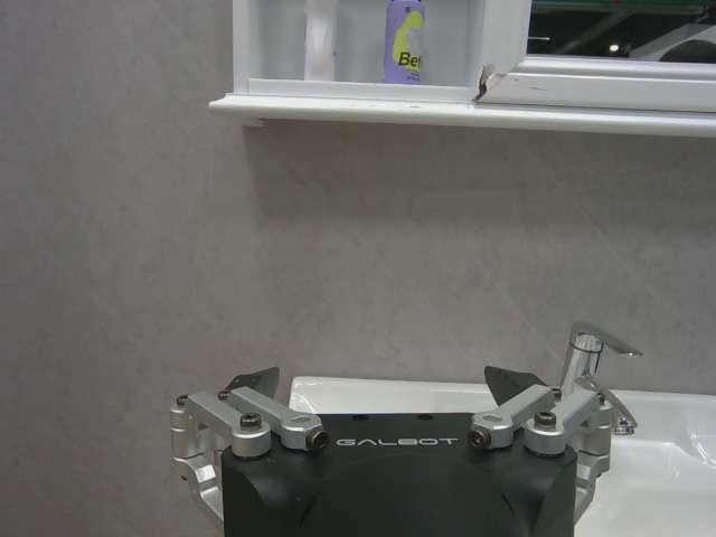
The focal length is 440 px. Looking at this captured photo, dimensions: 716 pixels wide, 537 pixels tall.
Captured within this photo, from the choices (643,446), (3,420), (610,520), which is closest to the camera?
(610,520)

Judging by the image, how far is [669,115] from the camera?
47.8 centimetres

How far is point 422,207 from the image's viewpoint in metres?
0.612

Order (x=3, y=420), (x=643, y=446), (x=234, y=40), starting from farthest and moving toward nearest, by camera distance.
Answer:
(x=3, y=420) > (x=643, y=446) > (x=234, y=40)

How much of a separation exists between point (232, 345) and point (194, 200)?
22.0cm

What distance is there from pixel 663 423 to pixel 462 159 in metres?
0.491

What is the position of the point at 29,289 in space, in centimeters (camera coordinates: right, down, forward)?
(-50.0, 2.5, 65.5)

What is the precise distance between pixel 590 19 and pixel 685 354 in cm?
49.3

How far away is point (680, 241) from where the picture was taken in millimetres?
614

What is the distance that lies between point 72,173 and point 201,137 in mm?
198

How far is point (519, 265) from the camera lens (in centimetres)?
62.6

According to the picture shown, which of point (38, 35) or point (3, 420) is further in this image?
point (3, 420)

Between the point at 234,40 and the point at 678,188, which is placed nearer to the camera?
the point at 234,40

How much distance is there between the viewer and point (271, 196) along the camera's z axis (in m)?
0.614

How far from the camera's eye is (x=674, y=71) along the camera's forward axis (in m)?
0.469

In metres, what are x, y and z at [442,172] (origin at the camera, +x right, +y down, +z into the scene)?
(0.113, -0.137, 0.601)

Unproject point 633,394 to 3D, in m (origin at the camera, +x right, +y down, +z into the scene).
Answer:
(0.411, 0.183, 0.652)

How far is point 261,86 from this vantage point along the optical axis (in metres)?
0.493

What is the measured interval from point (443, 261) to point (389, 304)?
100 millimetres

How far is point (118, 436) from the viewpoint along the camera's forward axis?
705 mm

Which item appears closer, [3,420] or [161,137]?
[161,137]

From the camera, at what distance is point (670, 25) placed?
0.497 m

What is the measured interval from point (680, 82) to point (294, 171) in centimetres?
46.1
